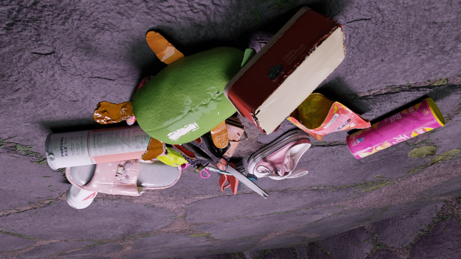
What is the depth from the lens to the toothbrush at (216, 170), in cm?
87.2
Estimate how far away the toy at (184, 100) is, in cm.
50.4
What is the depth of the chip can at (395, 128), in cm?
80.5
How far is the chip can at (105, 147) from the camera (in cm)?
64.4
